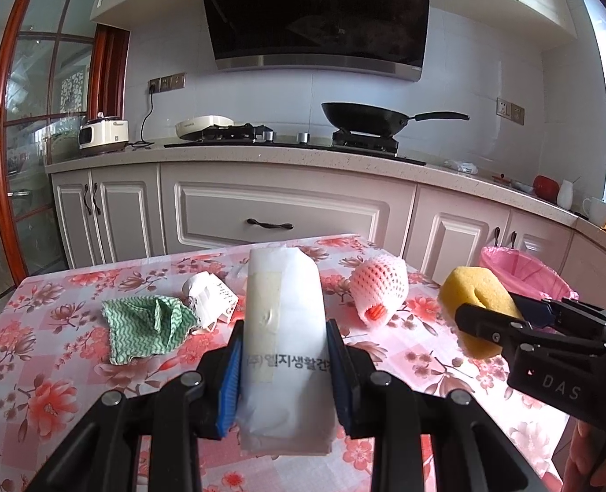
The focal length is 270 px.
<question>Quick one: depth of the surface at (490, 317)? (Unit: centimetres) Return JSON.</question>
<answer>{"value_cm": 12.8}</answer>
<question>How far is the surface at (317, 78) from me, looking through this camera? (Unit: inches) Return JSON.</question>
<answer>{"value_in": 41.2}</answer>
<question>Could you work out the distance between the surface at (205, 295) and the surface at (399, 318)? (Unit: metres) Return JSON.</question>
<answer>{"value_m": 0.268}</answer>
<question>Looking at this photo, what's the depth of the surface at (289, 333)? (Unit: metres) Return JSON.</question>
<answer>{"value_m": 0.101}</answer>
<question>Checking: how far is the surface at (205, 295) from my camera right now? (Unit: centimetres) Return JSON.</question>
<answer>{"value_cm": 30.5}</answer>
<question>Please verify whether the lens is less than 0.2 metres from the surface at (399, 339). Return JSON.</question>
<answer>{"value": false}</answer>
